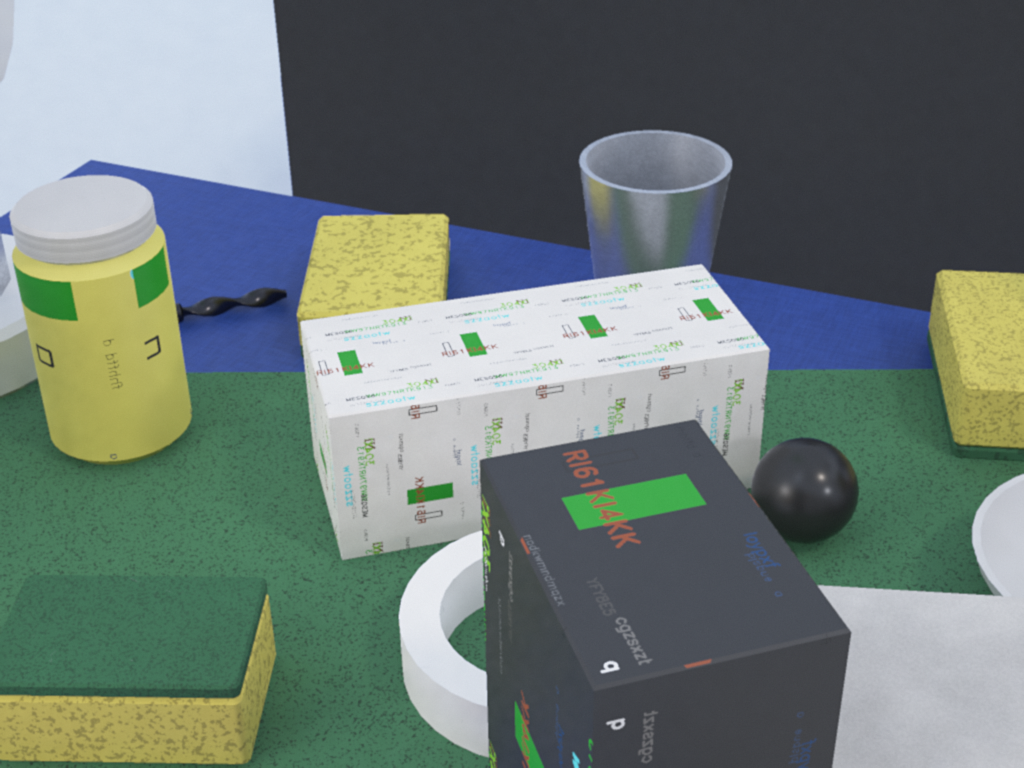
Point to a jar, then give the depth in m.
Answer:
[101, 318], 0.622 m

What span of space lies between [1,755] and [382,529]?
167 mm

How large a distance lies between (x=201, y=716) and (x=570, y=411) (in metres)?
0.188

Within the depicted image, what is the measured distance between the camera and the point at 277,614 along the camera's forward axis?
1.909 ft

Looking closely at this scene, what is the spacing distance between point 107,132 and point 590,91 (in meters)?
2.380

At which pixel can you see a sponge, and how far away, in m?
(375, 265), 0.771 m

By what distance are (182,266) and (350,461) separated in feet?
0.947

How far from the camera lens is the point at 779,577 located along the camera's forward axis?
1.204 feet

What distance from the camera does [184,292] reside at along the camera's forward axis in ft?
2.638

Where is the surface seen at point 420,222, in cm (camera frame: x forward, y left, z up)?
(81.1, 4.9, 8.7)

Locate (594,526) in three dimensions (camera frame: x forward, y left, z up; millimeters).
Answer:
(385, -21, -36)

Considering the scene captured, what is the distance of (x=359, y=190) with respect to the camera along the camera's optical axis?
3.912ft

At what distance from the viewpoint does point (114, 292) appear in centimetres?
61.8

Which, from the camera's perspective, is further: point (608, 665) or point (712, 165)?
point (712, 165)

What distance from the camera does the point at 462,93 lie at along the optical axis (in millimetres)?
1110

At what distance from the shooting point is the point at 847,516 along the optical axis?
596mm

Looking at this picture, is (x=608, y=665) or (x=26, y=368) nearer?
(x=608, y=665)

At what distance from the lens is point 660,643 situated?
13.69 inches

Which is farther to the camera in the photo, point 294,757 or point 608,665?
point 294,757
